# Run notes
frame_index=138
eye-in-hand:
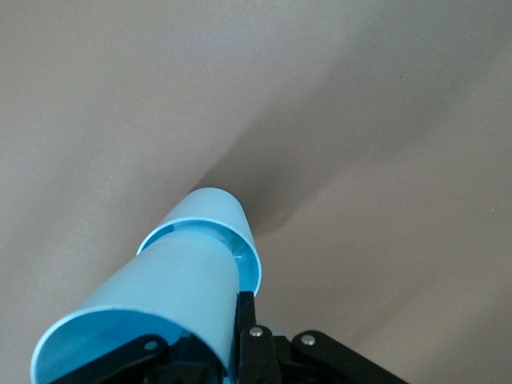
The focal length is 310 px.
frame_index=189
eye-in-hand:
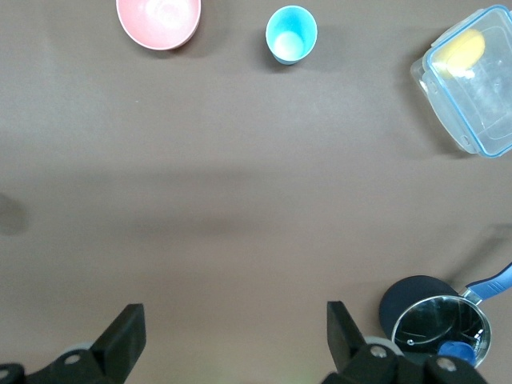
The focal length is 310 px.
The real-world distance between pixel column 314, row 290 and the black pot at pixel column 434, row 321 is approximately 0.220 metres.
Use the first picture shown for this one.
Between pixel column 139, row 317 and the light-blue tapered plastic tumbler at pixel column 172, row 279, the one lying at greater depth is pixel column 139, row 317.
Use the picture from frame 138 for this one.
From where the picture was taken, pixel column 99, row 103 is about 0.224 metres away.
